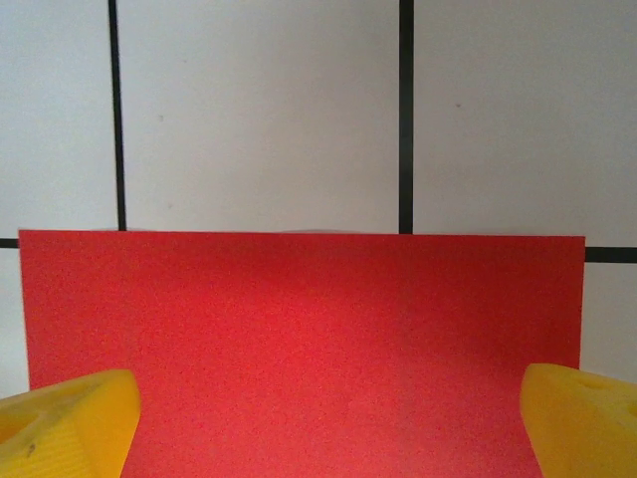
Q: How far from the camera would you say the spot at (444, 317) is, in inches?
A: around 4.4 in
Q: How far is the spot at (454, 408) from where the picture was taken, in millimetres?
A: around 112 mm
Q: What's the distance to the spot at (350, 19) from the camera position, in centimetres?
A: around 11.1 cm
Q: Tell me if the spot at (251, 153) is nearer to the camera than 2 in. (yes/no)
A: no
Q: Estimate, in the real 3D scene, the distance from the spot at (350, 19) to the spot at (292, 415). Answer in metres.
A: around 0.122 m
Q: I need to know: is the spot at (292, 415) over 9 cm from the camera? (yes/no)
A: yes
